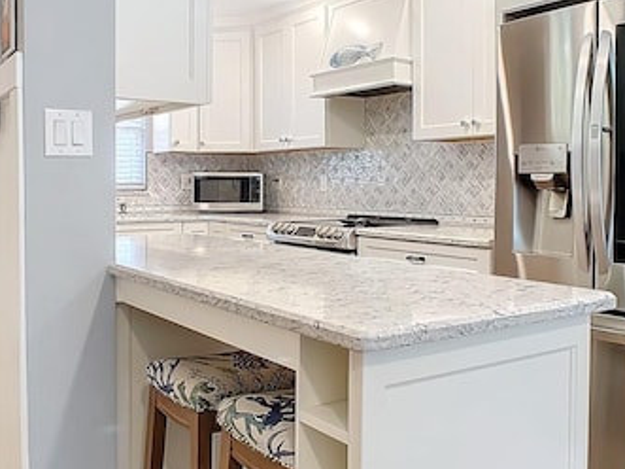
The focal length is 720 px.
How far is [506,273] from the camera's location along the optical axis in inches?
108

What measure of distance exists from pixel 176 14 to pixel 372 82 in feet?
6.44

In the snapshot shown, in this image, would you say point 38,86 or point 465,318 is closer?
point 465,318

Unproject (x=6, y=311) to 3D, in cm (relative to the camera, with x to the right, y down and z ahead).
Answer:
(-85, 21, 198)

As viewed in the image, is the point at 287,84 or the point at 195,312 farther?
the point at 287,84

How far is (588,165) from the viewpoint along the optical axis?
2.41 meters

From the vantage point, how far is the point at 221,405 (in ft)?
5.59

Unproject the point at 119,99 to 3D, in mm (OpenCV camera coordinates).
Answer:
(-560, -393, 2042)

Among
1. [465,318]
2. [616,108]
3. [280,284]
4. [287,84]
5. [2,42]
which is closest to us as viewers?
[465,318]

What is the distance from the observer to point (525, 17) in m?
2.67

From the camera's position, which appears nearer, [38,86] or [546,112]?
[38,86]

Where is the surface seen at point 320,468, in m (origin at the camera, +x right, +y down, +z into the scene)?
(0.01, 0.41, 1.31)

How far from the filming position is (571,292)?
1552 mm

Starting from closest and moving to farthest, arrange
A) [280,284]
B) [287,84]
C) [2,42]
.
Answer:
[280,284] < [2,42] < [287,84]

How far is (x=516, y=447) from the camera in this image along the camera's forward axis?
1.40m

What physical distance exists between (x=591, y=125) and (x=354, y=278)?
3.87ft

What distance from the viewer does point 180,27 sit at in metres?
2.07

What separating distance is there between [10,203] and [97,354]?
470 mm

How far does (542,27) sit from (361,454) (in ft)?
6.35

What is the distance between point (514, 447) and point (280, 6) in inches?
156

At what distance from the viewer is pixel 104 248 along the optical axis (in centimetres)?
196

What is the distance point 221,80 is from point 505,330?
13.7 ft

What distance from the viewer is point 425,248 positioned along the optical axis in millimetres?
3263
